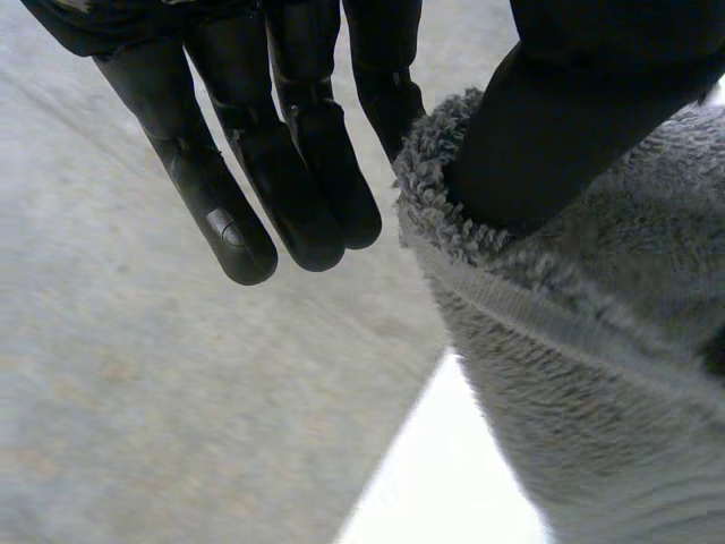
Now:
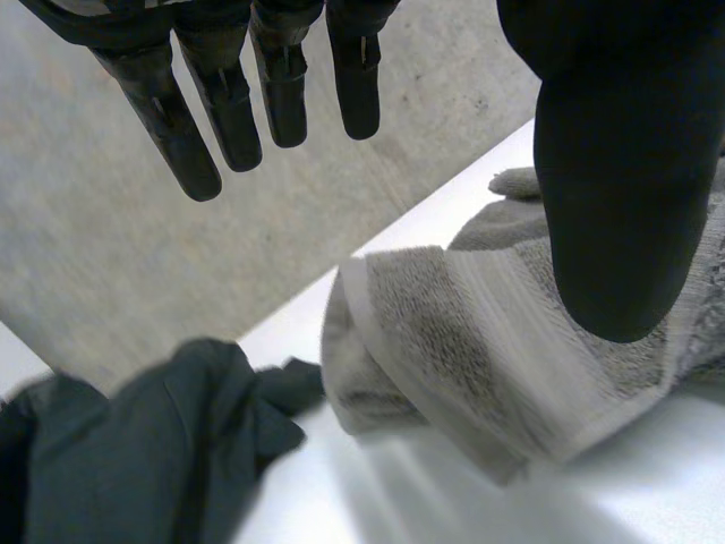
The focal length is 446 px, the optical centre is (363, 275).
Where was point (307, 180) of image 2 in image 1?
[327, 389]
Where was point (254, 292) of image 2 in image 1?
[312, 523]
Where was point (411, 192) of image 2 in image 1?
[427, 358]
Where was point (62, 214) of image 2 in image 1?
[103, 522]
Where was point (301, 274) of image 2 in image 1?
[353, 484]
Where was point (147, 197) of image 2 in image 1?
[181, 469]
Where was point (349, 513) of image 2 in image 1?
out of view
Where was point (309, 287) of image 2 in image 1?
[365, 494]
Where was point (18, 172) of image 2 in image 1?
[52, 497]
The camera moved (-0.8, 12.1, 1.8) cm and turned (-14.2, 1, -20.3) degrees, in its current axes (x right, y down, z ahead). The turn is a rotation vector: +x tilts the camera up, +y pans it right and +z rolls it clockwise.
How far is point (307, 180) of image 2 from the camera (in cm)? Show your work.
Same point in image 1: (327, 389)
Lens distortion: small
Without the rotation = (327, 389) rotated by (14.2, -1, 20.3) degrees = (303, 258)
Shift in y = 258 − 180 = 78 px
Pixels from centre = 258 − 275 = -17 px
Depth = (focal length × move down − pixels from centre × move ahead) ÷ shift = (446 × 12.1 − (-17) × 1.8) ÷ 78 = (5396.6 − (-30.6)) ÷ 78 = 5427.2 ÷ 78 = 69.6 cm
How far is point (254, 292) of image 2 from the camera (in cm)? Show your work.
Same point in image 1: (312, 523)
Lens distortion: small
Without the rotation = (312, 523) rotated by (14.2, -1, 20.3) degrees = (252, 366)
Shift in y = 366 − 292 = 74 px
Pixels from centre = 366 − 275 = 91 px
Depth = (focal length × move down − pixels from centre × move ahead) ÷ shift = (446 × 12.1 − 91 × 1.8) ÷ 74 = (5396.6 − 163.8) ÷ 74 = 5232.8 ÷ 74 = 70.7 cm
